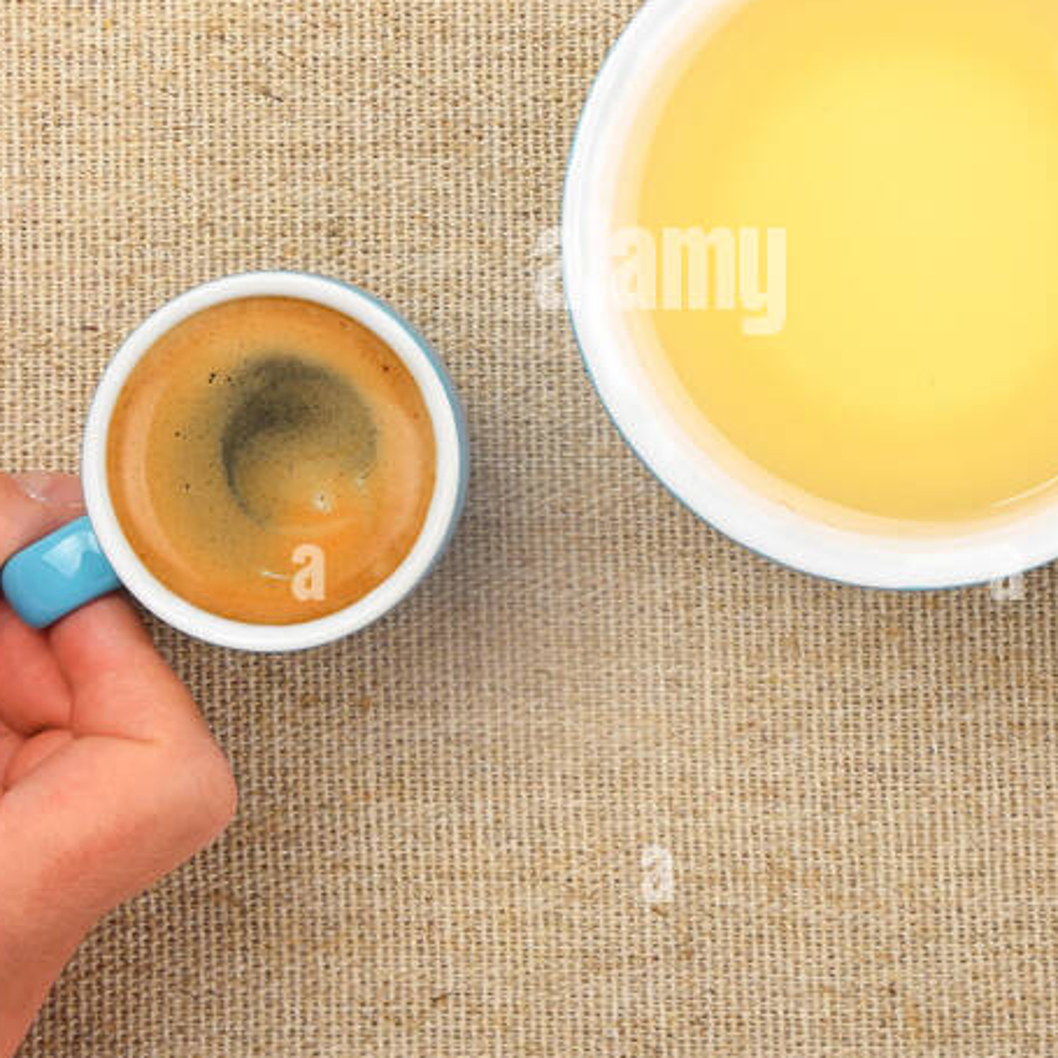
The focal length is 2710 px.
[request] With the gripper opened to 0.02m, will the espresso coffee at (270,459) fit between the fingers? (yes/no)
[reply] no
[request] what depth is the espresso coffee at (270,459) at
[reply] 0.464m
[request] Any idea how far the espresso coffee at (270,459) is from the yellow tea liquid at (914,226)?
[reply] 0.121m
